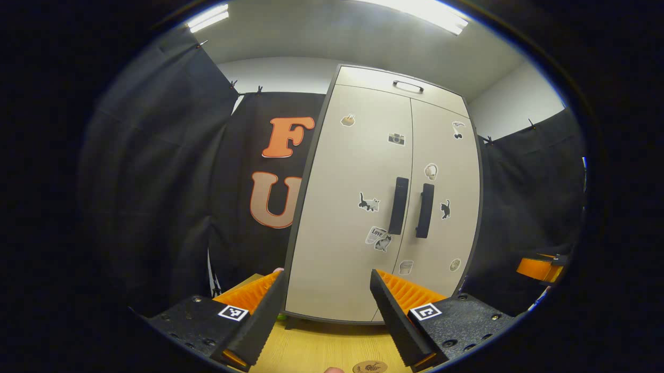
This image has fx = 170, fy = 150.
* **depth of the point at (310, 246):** 0.392 metres.
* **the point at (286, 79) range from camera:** 1.088 metres.
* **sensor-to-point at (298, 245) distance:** 0.394 metres.
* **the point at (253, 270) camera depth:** 0.865 metres.
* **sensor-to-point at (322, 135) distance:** 0.448 metres.
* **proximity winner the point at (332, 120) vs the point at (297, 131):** The point at (332, 120).
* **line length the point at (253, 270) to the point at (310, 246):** 0.777 metres.
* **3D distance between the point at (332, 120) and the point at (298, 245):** 0.397 metres.
